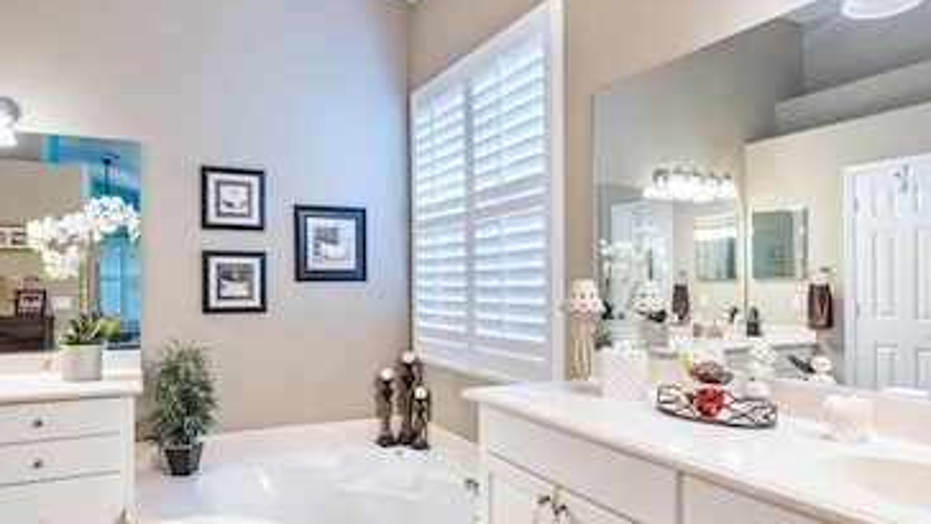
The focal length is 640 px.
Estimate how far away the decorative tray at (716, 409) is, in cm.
167.1
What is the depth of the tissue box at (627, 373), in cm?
200.8
